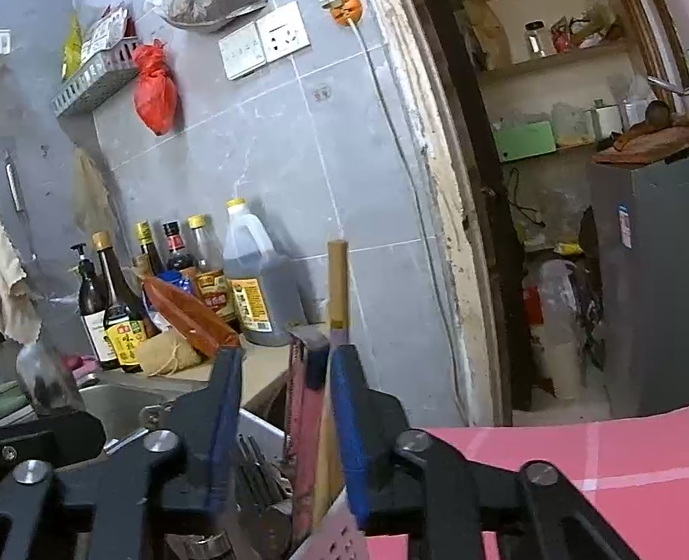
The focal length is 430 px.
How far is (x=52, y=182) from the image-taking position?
2.613 ft

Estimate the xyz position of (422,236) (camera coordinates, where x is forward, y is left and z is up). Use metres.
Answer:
(0.655, -0.121, 0.065)

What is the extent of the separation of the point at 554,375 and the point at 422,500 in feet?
5.406

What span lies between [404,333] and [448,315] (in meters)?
0.084

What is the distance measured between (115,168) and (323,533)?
100.8 cm

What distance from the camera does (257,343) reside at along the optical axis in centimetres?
73.4

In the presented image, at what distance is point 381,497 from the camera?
0.076 metres

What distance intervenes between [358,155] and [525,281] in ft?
3.510

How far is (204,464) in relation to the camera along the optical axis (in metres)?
0.076

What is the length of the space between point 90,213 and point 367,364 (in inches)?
27.48

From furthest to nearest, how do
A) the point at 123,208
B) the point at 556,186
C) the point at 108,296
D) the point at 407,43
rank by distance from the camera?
the point at 556,186, the point at 123,208, the point at 108,296, the point at 407,43

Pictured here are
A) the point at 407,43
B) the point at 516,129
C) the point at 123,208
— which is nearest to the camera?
the point at 407,43

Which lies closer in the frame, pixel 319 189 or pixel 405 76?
pixel 405 76

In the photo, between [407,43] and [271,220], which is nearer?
[407,43]

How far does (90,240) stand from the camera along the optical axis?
2.846ft

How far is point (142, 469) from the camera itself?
0.229ft

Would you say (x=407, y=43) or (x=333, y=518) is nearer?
(x=333, y=518)

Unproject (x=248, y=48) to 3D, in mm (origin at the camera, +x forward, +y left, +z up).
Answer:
(659, 156, 400)

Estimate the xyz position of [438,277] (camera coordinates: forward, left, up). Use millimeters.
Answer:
(665, -147, 3)

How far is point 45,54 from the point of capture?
76.1cm

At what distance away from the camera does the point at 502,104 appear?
1.738 m

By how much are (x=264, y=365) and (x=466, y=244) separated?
1.181 ft

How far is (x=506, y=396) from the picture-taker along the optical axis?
785mm
